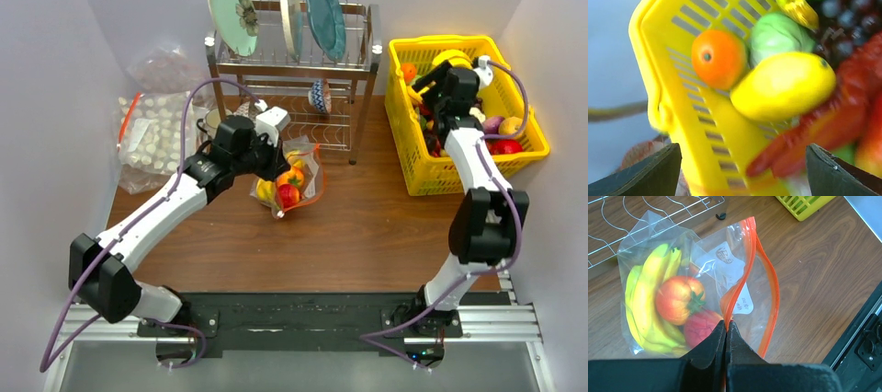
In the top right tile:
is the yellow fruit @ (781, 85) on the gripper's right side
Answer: Yes
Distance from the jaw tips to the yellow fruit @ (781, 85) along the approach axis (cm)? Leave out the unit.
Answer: 8.4
